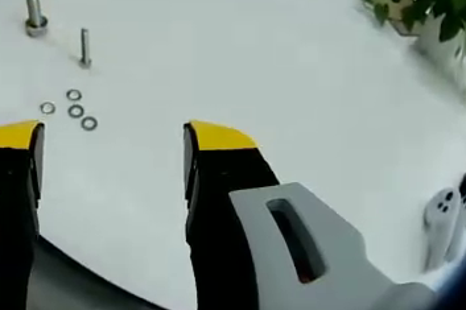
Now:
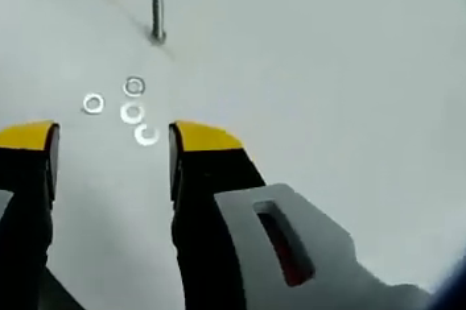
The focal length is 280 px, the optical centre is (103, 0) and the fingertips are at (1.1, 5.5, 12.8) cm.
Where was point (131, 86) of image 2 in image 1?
[71, 95]
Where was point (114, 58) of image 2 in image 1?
[56, 79]
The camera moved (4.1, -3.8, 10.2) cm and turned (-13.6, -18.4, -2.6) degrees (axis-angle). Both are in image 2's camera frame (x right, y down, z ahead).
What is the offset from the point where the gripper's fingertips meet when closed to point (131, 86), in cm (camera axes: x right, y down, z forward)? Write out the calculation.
Match in image 1: (71, 95)
Lens distortion: small
Without the rotation = (71, 95) rotated by (13.6, 18.4, 2.6) degrees = (159, 26)
Parallax in y = 26 - 86 = -60 px
Pixels from centre = 26 - 0 = 26 px
Depth = (focal length · move down - pixels from centre · move ahead) / parallax = (280 · (-3.8) - 26 · 10.2) / (-60) = (-1064 - 265.2) / (-60) = -1329.2 / (-60) = 22.2 cm
Right of the camera ≈ 2.3 cm
Down from the camera ≈ 7.1 cm
Offset = (right, down, depth) - fingertips = (2.3, 7.1, 22.2) - (1.1, 5.5, 12.8) = (1.2, 1.6, 9.4) cm
Would the fingertips close on that exact spot? no
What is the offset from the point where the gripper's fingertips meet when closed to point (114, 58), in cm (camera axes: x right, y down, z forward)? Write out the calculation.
Match in image 1: (56, 79)
Lens distortion: small
Without the rotation = (56, 79) rotated by (13.6, 18.4, 2.6) degrees = (145, 10)
Parallax in y = 10 - 58 = -48 px
Pixels from centre = 10 - 0 = 10 px
Depth = (focal length · move down - pixels from centre · move ahead) / parallax = (280 · (-3.8) - 10 · 10.2) / (-48) = (-1064 - 102) / (-48) = -1166 / (-48) = 24.3 cm
Right of the camera = (x - centre x) · depth / focal length = (114 - 103) · 24.3 / 280 = 1.0 cm
Down from the camera = (y - centre y) · depth / focal length = (58 - 0) · 24.3 / 280 = 5.0 cm
Offset = (right, down, depth) - fingertips = (1.0, 5.0, 24.3) - (1.1, 5.5, 12.8) = (-0.1, -0.5, 11.5) cm
Would the fingertips close on that exact spot? no
